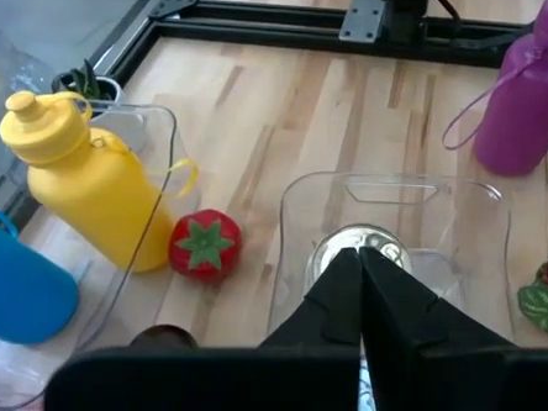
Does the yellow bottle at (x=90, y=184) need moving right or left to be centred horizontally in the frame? right
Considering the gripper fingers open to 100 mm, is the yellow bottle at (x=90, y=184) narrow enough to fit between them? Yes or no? Yes
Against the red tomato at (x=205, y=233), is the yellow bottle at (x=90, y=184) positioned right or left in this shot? left
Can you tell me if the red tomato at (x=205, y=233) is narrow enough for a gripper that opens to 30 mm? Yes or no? No
